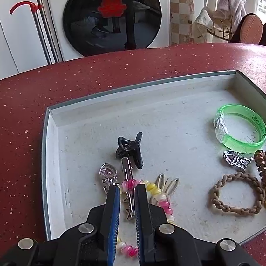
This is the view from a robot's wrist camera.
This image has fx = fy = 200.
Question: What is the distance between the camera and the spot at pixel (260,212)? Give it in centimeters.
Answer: 15.5 cm

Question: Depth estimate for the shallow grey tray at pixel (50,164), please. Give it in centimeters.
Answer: 19.1 cm

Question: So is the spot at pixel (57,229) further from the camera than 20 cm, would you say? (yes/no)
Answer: No

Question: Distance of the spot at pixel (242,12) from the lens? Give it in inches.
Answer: 25.6 in

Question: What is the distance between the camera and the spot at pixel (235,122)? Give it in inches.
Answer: 9.3 in

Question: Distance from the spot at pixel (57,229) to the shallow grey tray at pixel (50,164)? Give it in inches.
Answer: 2.8 in

